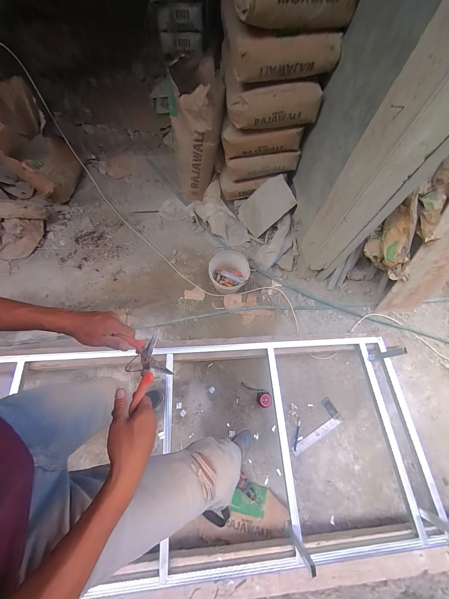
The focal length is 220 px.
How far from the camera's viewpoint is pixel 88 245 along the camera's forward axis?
137.9 cm

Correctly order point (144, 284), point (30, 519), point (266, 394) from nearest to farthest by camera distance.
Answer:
1. point (30, 519)
2. point (266, 394)
3. point (144, 284)

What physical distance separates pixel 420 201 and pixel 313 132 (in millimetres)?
591

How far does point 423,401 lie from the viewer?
123.0 centimetres

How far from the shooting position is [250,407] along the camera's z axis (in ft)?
3.755

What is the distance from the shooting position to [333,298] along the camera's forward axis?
4.422ft

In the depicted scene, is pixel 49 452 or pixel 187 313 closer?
pixel 49 452

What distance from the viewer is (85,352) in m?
0.997

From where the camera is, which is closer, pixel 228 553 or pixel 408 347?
pixel 228 553

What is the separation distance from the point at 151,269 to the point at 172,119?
83.3cm

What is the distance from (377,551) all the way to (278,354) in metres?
0.781

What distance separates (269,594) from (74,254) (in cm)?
176.8

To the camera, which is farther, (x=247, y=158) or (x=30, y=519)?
(x=247, y=158)

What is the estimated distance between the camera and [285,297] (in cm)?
132.2

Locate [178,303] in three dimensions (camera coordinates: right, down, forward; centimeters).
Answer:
(-27.6, 2.5, 131.5)

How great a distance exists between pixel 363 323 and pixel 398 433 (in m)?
0.580

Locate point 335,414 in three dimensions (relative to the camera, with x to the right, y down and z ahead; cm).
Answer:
(58.2, 60.5, 116.4)

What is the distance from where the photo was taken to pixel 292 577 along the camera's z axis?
0.799 m

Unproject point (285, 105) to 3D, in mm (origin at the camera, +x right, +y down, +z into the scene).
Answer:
(277, -882, 1005)

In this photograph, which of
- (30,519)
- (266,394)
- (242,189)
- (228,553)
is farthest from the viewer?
(242,189)

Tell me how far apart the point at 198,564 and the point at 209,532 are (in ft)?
0.541

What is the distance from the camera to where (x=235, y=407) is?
1144 millimetres

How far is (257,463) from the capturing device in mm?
1061
